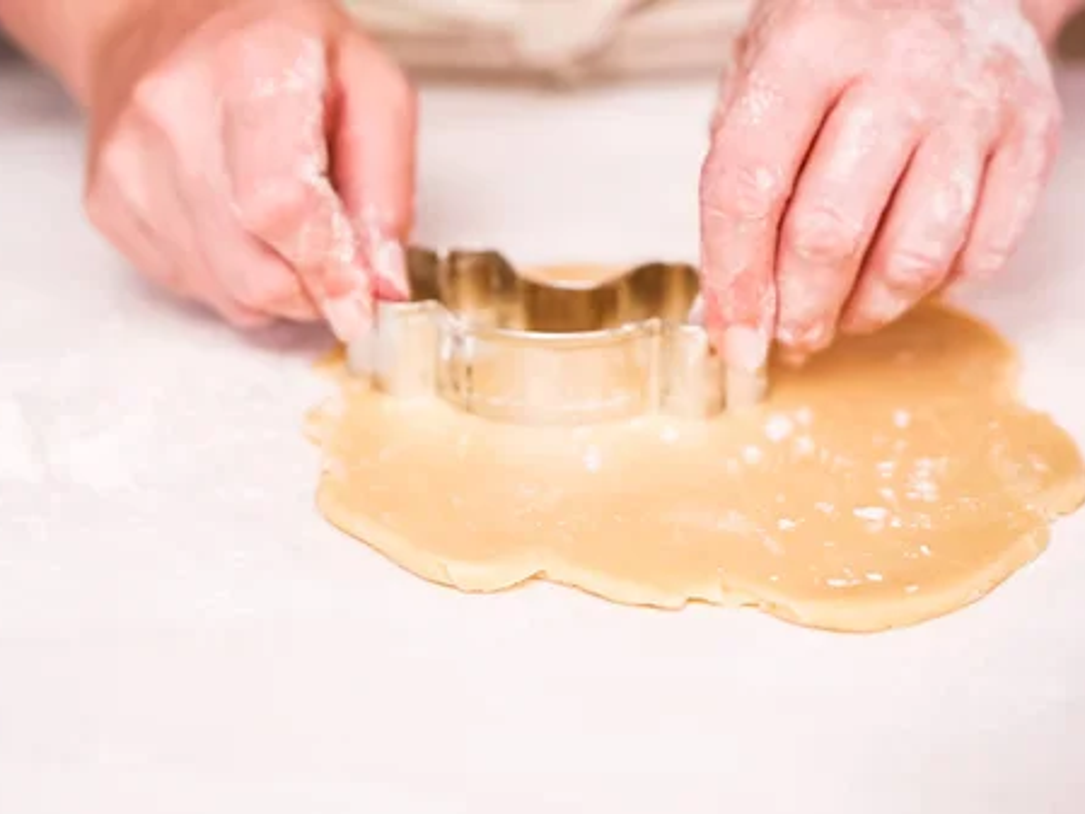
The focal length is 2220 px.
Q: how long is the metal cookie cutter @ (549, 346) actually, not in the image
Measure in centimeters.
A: Approximately 10.8 centimetres.
